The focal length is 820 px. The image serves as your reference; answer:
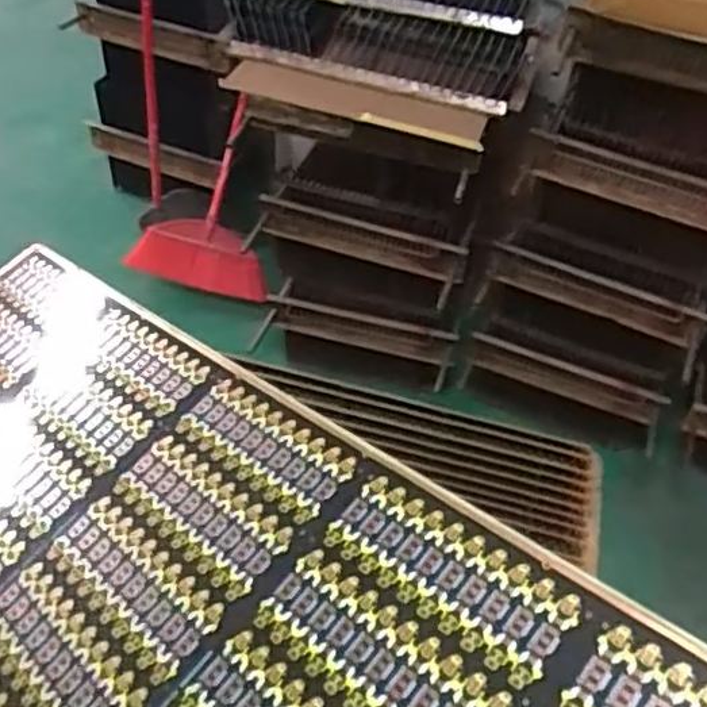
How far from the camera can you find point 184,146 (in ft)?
6.758

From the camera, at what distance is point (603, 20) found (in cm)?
105.8

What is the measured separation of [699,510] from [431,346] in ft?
2.366

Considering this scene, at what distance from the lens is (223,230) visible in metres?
1.993

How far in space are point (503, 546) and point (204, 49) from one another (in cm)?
171.6

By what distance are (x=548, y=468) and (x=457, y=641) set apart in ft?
1.743

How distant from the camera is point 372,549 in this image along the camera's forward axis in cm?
33.9

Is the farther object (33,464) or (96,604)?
(33,464)

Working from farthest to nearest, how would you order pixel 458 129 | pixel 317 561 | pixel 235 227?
pixel 235 227
pixel 458 129
pixel 317 561

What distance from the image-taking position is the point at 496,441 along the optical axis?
31.77 inches

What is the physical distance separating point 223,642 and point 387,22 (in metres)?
1.238

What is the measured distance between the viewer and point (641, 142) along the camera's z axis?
1.299m

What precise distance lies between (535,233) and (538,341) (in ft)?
0.866

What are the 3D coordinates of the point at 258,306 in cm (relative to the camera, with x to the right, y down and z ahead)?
(-21.1, -10.8, 185.1)

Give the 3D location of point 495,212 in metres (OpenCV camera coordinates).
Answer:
(0.264, -0.262, 1.498)

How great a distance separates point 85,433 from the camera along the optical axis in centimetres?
45.2

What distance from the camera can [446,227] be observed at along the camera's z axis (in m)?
1.557

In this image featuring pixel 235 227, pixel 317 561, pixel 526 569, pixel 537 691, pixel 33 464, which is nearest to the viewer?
pixel 537 691

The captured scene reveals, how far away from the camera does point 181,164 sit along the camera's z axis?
83.45 inches

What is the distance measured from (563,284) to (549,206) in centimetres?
17.0

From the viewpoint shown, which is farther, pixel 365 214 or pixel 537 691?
pixel 365 214

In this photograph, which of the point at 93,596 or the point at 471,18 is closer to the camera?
the point at 93,596

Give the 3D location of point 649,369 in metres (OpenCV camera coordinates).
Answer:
(0.598, 0.033, 1.629)
